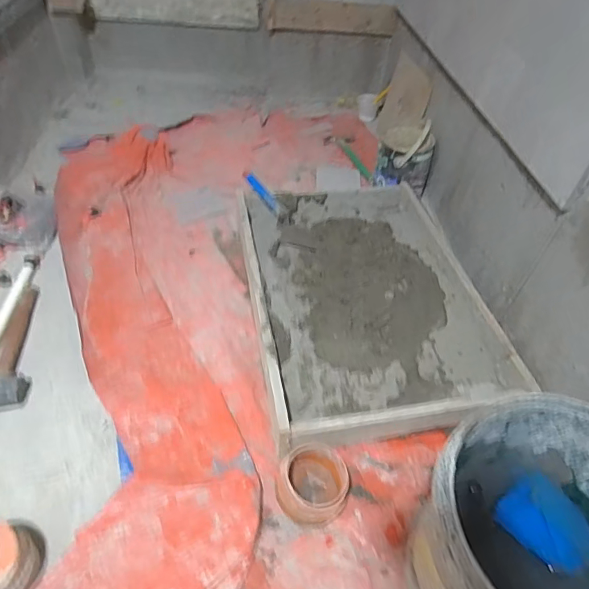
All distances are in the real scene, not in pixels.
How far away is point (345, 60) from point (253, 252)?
1139 millimetres

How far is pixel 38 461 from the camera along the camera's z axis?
814 mm

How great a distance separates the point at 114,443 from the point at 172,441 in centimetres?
10.8

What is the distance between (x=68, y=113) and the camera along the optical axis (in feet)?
5.809

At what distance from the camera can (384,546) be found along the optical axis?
0.731 m

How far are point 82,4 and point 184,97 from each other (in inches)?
19.35

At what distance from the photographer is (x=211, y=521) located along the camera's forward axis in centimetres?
74.2

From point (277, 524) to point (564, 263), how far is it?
2.279ft

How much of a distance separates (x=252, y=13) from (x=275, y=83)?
0.268 metres

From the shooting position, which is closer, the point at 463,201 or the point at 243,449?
the point at 243,449

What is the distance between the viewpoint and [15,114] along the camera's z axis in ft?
4.514

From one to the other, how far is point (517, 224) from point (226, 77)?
1.557 m

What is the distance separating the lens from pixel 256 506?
738 mm

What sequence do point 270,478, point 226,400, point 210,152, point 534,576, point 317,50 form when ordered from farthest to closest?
point 317,50 → point 210,152 → point 226,400 → point 270,478 → point 534,576

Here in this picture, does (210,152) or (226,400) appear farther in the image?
(210,152)

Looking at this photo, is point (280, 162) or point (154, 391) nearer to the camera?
point (154, 391)

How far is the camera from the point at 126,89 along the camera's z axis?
1915mm

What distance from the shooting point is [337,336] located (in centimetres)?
99.8

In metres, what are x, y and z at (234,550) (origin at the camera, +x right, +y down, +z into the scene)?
(-0.095, 0.409, 0.699)

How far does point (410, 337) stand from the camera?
0.996m

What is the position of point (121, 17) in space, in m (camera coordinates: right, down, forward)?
(-0.667, -1.065, 1.787)

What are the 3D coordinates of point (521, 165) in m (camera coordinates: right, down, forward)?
(0.464, -0.262, 0.924)

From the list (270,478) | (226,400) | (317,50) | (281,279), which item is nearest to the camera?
(270,478)
